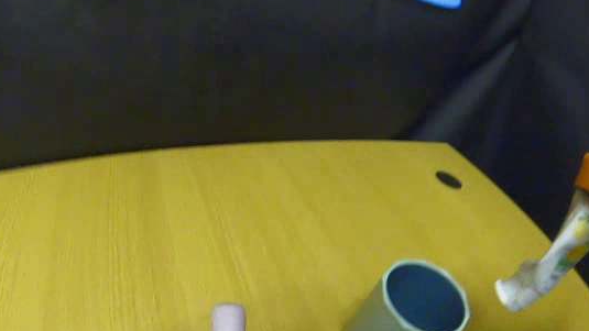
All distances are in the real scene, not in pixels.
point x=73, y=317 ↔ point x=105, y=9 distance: 39cm
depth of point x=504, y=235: 52cm
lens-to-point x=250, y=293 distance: 31cm
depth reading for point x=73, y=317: 23cm
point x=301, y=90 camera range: 55cm
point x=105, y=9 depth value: 34cm
